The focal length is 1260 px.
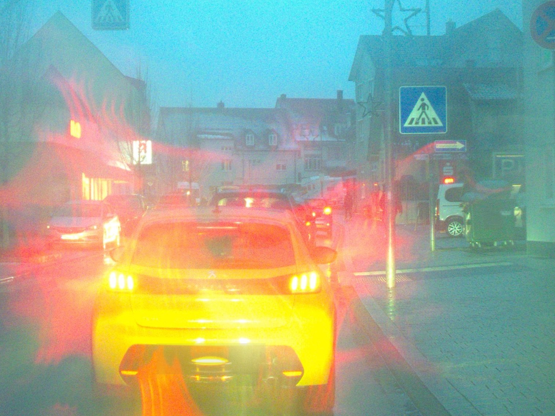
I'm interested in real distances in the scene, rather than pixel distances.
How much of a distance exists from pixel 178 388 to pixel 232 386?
0.35 meters

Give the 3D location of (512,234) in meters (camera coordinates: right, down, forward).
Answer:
(5.73, 0.64, 30.88)

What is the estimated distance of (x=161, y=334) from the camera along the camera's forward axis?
8.15 meters

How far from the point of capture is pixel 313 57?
64.9 ft

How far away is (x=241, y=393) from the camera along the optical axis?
8.10 metres

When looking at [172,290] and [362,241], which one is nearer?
[172,290]

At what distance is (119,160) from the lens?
55940 mm

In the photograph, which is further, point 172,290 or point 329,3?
point 329,3

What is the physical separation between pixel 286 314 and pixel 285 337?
0.16 metres

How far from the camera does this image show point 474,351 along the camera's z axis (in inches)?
472

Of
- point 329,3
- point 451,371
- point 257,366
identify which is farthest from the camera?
point 329,3

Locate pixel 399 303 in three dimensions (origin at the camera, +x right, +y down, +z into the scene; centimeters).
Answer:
(166, 129, 1714)

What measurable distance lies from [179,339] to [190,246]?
62cm

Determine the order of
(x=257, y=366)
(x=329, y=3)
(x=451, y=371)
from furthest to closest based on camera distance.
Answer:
(x=329, y=3) → (x=451, y=371) → (x=257, y=366)

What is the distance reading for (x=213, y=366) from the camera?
814 centimetres

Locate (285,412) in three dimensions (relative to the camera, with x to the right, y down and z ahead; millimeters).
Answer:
(48, 1311, 8128)

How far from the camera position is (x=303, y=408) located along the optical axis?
8192 millimetres

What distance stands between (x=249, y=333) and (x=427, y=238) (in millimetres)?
24372

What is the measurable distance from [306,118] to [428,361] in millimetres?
9058

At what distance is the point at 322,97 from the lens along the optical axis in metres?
20.0

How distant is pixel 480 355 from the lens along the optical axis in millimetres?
11600

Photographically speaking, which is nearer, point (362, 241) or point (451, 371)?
point (451, 371)

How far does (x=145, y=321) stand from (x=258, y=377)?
2.69 feet
